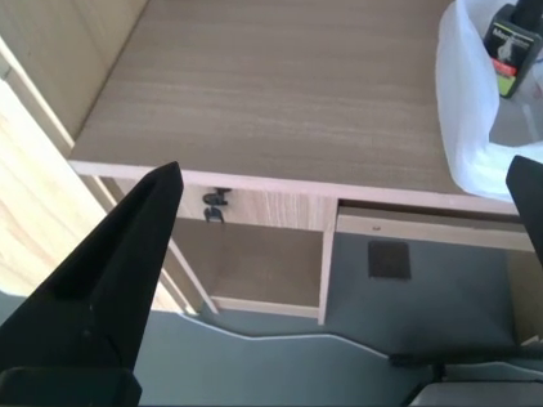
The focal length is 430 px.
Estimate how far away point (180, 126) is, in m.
0.504
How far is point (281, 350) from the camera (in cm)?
105.2
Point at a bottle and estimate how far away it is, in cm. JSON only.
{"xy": [519, 31], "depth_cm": 46.0}
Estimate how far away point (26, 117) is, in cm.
43.8
